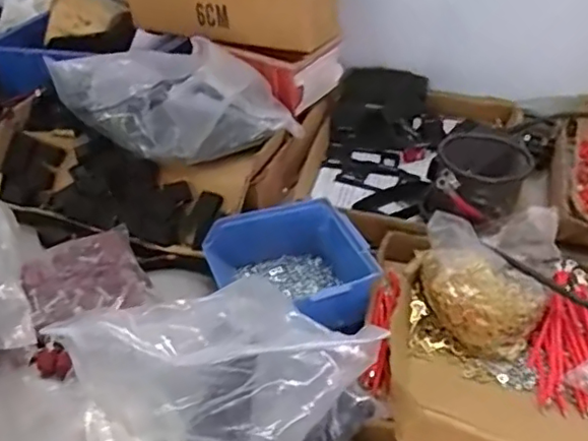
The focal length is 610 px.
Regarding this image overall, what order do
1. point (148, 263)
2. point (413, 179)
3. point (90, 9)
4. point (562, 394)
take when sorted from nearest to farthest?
point (562, 394) < point (148, 263) < point (413, 179) < point (90, 9)

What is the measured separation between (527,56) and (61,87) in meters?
0.76

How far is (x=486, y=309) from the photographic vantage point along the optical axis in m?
0.52

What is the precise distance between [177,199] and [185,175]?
0.091 feet

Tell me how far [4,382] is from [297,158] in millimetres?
405

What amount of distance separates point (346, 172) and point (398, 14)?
41.0cm

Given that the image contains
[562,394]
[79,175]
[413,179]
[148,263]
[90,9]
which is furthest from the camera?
[90,9]

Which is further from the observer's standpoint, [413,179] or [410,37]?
[410,37]

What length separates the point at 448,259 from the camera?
22.14 inches

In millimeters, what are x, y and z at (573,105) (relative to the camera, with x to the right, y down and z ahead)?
(350, -146, 818)

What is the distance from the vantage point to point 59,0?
0.85m

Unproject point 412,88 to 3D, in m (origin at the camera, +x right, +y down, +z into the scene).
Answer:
(0.158, -0.178, 0.850)

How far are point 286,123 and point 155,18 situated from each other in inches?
11.01

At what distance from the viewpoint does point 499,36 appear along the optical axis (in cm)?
105.1

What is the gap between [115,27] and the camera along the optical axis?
34.91 inches

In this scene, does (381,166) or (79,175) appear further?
(381,166)

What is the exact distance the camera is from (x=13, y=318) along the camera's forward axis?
1.587 ft

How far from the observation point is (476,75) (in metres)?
1.07

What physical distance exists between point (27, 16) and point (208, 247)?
664 millimetres

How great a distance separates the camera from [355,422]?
1.448ft

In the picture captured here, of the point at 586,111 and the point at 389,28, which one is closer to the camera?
the point at 586,111

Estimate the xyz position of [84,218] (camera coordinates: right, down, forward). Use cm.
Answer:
(-23.1, -0.2, 64.8)

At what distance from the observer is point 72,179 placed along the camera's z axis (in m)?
0.69
